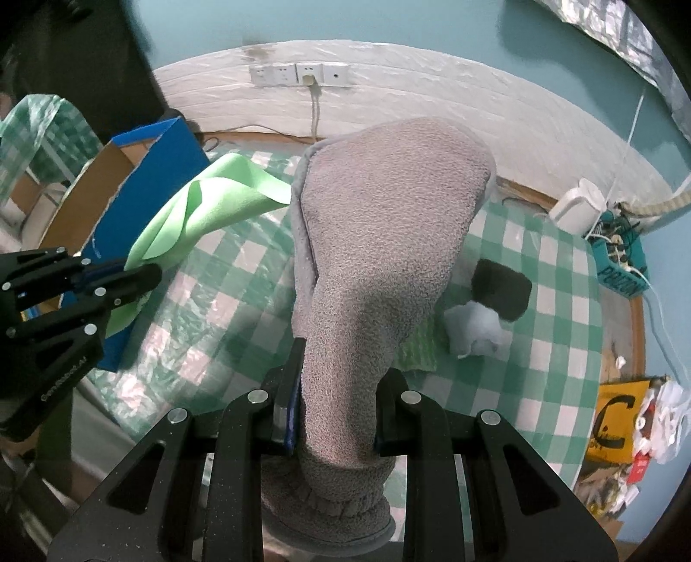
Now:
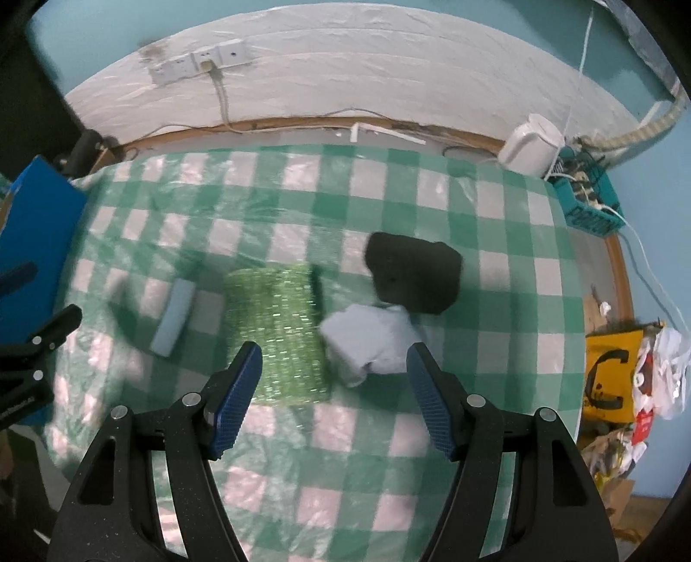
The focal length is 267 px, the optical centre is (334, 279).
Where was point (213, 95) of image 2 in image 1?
[307, 108]
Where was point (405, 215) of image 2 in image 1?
[494, 251]
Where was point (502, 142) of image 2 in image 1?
[553, 200]
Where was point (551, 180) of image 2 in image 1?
[590, 239]
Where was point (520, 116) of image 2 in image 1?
[572, 178]
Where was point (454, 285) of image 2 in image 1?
[526, 301]
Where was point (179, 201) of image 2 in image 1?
hidden
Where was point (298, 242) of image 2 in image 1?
hidden
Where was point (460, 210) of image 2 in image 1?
[529, 254]
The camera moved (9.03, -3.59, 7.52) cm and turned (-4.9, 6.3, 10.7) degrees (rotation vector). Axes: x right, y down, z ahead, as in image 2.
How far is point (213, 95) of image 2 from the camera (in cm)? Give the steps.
Same point in image 1: (307, 108)
Lens distortion: too large to triangulate
Estimated depth ≈ 61.1 cm
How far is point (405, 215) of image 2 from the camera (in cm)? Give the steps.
Same point in image 1: (494, 251)
Lens distortion: too large to triangulate
Estimated depth ≈ 21.9 cm
